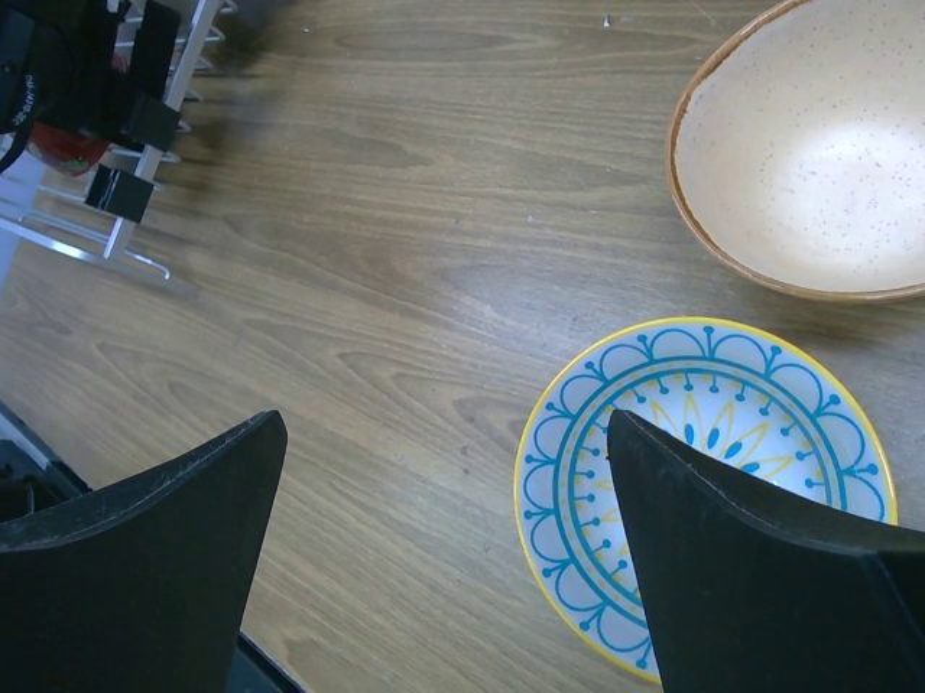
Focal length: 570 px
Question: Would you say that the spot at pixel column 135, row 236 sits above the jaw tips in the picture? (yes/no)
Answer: Yes.

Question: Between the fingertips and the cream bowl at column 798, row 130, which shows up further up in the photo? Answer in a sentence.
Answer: In the photo, the cream bowl at column 798, row 130 appears further up.

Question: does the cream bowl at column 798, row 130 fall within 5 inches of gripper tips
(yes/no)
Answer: No

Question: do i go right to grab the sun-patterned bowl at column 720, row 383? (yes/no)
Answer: Yes

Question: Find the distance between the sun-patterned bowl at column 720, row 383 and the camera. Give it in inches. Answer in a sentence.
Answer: It's roughly 8.7 inches from the lens.

